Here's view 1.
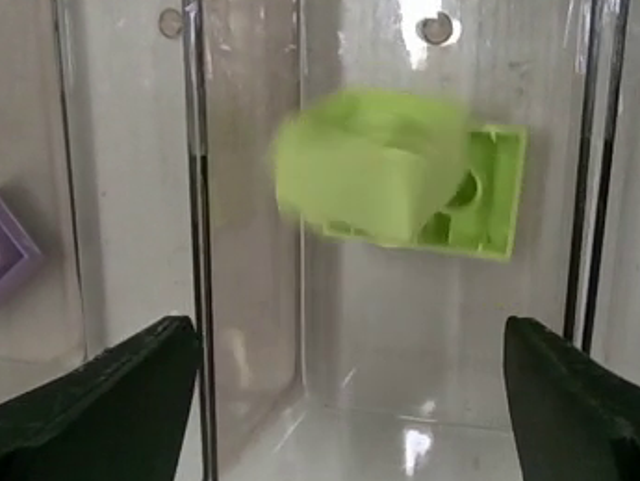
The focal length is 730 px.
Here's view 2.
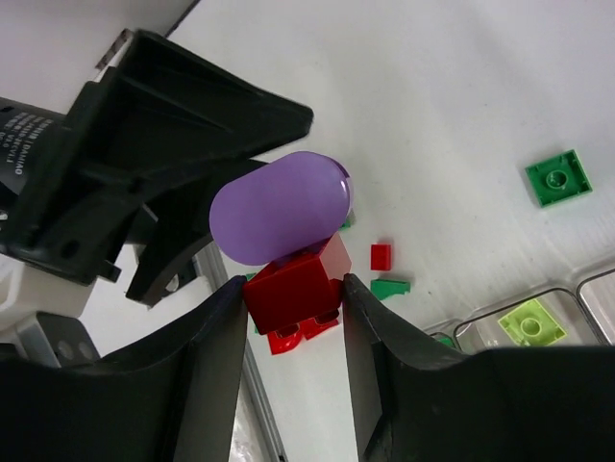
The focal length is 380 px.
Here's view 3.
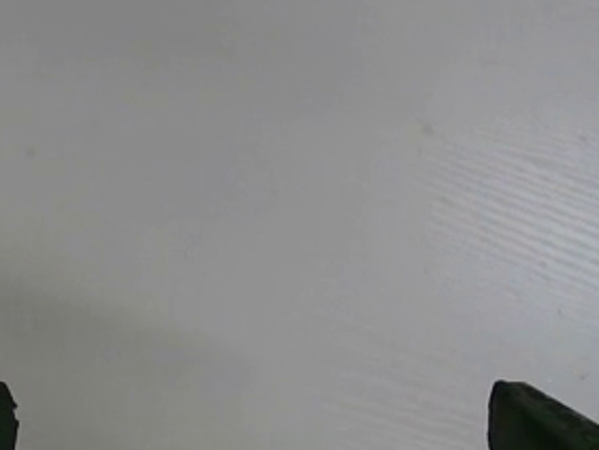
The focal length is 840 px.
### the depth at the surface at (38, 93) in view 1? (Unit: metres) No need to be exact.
I'd say 0.23 m.

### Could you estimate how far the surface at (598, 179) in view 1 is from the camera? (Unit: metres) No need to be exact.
It's roughly 0.18 m from the lens.

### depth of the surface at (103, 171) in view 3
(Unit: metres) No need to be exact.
0.33 m from the camera.

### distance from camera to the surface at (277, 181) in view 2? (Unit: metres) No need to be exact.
Maybe 0.16 m.

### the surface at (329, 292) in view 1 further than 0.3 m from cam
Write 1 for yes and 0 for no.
0

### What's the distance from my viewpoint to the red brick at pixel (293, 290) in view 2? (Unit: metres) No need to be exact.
I'd say 0.14 m.

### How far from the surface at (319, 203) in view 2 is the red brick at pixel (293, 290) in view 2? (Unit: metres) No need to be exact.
Best guess: 0.04 m.

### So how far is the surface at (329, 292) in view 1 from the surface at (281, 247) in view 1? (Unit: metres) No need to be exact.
Best guess: 0.02 m.

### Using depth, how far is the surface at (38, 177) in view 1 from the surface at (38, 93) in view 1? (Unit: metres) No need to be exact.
The distance is about 0.03 m.

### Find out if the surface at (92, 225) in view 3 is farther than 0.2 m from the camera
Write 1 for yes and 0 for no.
1

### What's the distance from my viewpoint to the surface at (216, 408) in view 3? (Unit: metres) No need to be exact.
Approximately 0.33 m.

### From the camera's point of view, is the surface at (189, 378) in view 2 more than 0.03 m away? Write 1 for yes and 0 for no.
1

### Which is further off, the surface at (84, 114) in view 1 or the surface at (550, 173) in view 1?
Farther: the surface at (84, 114) in view 1

